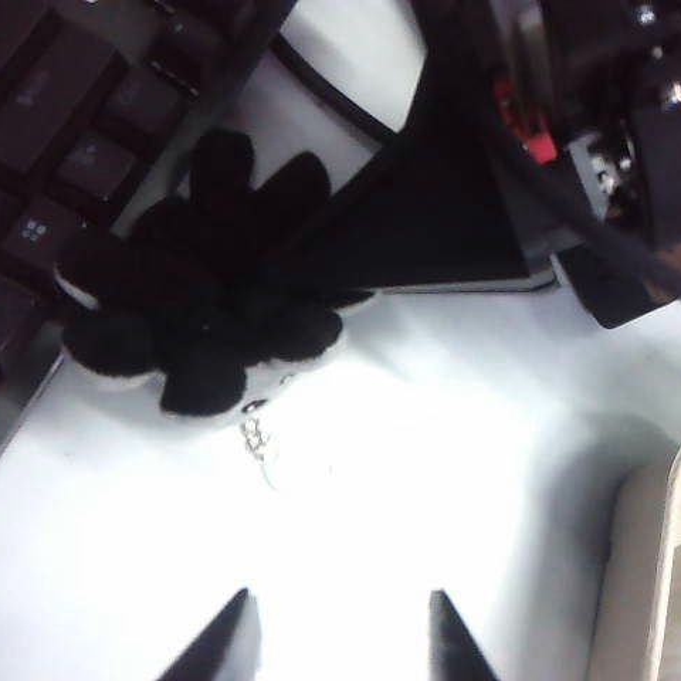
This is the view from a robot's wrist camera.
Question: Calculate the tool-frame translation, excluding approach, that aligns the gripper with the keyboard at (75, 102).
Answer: Left by 7.9 cm, up by 5.2 cm.

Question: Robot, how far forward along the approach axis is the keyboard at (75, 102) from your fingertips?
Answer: 11.5 cm.

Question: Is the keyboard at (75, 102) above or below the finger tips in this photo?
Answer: Above.

